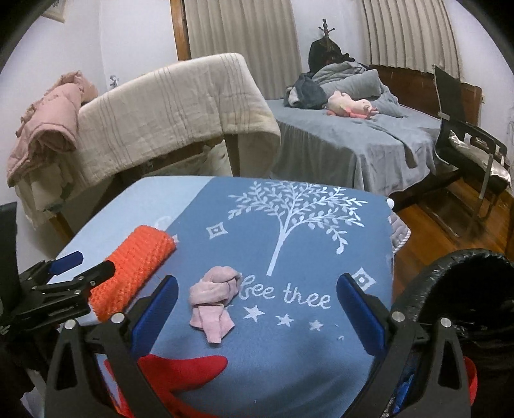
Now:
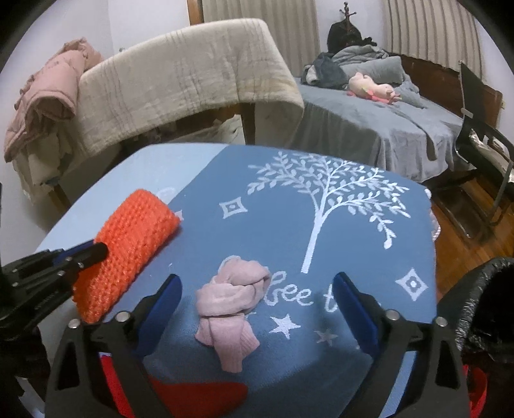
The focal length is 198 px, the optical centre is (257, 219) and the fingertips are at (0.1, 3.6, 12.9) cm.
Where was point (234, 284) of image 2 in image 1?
[214, 282]
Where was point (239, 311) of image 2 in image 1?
[219, 301]
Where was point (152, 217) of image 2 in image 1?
[153, 241]
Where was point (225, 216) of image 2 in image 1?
[210, 237]
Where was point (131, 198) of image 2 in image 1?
[135, 232]
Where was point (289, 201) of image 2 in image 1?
[260, 223]
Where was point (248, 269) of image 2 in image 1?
[223, 271]
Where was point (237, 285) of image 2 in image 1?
[216, 282]
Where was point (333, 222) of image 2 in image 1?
[294, 237]
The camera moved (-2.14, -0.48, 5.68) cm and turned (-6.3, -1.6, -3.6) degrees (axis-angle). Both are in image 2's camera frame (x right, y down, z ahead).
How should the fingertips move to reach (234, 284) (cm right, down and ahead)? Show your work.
Match in image 1: (214, 282)
Lens distortion: small
Without the rotation = (214, 282) rotated by (6.3, 1.6, 3.6) degrees = (218, 256)
Shift in y = 256 - 284 = -28 px
Pixels from centre = 256 - 219 = 37 px
Depth = (focal length · move down - pixels from centre · move ahead) / shift = (198 · (-0.48) - 37 · 5.68) / (-28) = (-95.04 - 210.16) / (-28) = -305.2 / (-28) = 10.9 cm
Right of the camera = (x - centre x) · depth / focal length = (234 - 257) · 10.9 / 198 = -1.3 cm
Down from the camera = (y - centre y) · depth / focal length = (284 - 219) · 10.9 / 198 = 3.6 cm
Offset = (right, down, depth) - fingertips = (-1.3, 3.6, 10.9) - (0.1, 3.6, 12.9) = (-1.4, 0.0, -2.0) cm
Between the fingers? yes
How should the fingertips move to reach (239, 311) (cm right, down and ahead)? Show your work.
Match in image 1: (219, 301)
Lens distortion: small
Without the rotation = (219, 301) rotated by (6.3, 1.6, 3.6) degrees = (222, 274)
Shift in y = 274 - 311 = -37 px
Pixels from centre = 274 - 219 = 55 px
Depth = (focal length · move down - pixels from centre · move ahead) / shift = (198 · (-0.48) - 55 · 5.68) / (-37) = (-95.04 - 312.4) / (-37) = -407.44 / (-37) = 11.0 cm
Right of the camera ≈ -1.1 cm
Down from the camera ≈ 5.6 cm
Offset = (right, down, depth) - fingertips = (-1.1, 5.6, 11.0) - (0.1, 3.6, 12.9) = (-1.2, 2.0, -1.9) cm
Between the fingers? maybe
